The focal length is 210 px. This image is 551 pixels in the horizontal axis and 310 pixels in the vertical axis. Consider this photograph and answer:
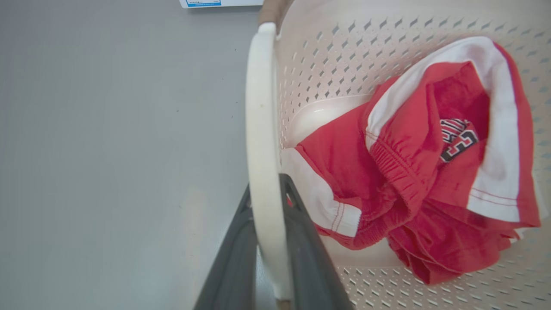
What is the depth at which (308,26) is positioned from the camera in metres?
0.15

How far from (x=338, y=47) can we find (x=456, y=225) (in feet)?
0.57

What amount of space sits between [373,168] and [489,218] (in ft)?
0.30

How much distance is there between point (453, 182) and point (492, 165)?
30 millimetres

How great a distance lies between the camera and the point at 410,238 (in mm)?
173

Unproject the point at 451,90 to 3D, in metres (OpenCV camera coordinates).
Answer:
(0.153, -0.050, 0.175)

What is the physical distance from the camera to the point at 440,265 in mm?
166

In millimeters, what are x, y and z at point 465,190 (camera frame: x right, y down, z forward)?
(144, 32, 153)

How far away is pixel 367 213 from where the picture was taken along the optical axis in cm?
16.0

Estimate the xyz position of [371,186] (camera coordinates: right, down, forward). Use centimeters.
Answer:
(7.9, 3.1, 16.9)

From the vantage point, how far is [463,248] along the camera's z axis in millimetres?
157

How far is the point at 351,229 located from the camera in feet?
0.51

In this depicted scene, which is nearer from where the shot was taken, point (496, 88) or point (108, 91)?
point (496, 88)

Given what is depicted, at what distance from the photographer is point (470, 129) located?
0.536ft

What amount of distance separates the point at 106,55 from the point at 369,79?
35.2 cm

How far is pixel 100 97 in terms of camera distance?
281 millimetres

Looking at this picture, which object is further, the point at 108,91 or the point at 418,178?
the point at 108,91

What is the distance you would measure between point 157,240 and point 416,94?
0.990 ft

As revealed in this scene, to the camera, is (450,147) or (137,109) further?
(137,109)

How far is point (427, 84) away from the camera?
15.6cm

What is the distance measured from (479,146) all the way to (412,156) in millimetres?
64
